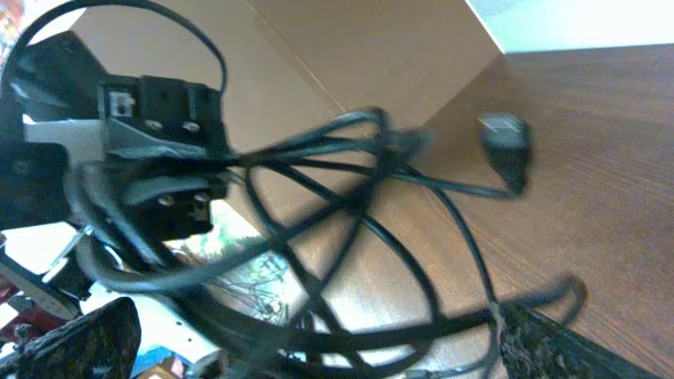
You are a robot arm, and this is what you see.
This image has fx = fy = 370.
<question>Tell me the distance from the viewpoint to the spot at pixel (199, 159).</question>
<answer>170 mm</answer>
<question>Depth reading at the spot at pixel (310, 117)?</question>
<answer>960 mm</answer>
<question>Calculate the distance from the spot at pixel (286, 131) to the spot at pixel (310, 117).</question>
<answer>73 mm</answer>
